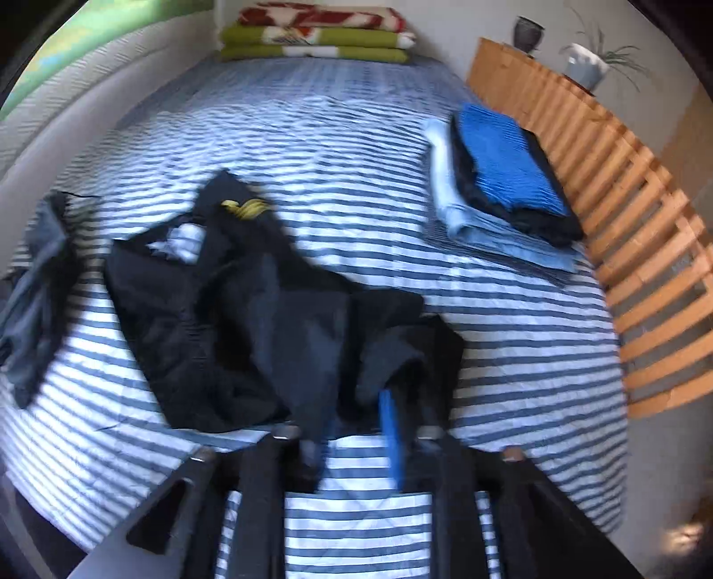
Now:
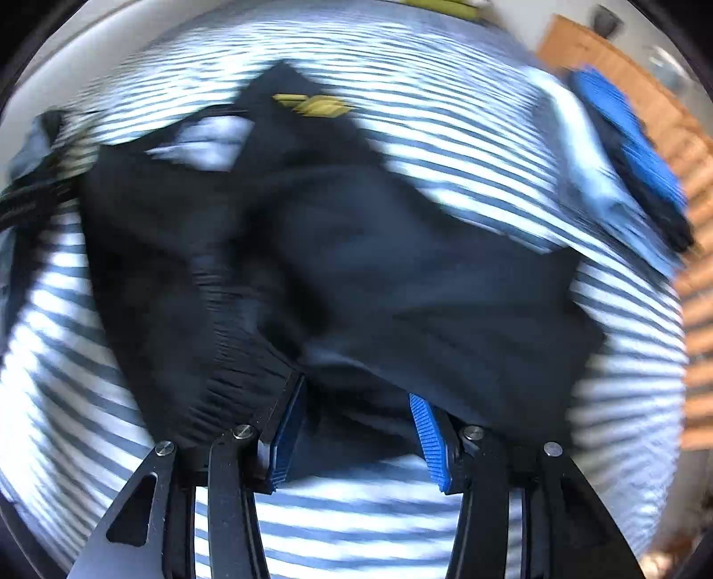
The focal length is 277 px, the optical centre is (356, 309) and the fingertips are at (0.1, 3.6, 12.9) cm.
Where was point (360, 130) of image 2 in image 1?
[276, 223]
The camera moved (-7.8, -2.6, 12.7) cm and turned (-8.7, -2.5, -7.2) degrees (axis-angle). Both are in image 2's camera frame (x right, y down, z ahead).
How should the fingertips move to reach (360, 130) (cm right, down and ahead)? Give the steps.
Match in image 1: (276, 223)
Lens distortion: too large to triangulate
Depth: about 20.0 cm
Right of the camera: about 0.3 cm
Down from the camera: about -15.3 cm
Offset = (right, down, depth) - fingertips = (0.3, -15.3, 20.0) - (0.1, 3.6, 12.9) = (0.2, -18.9, 7.1) cm
Between the fingers? no
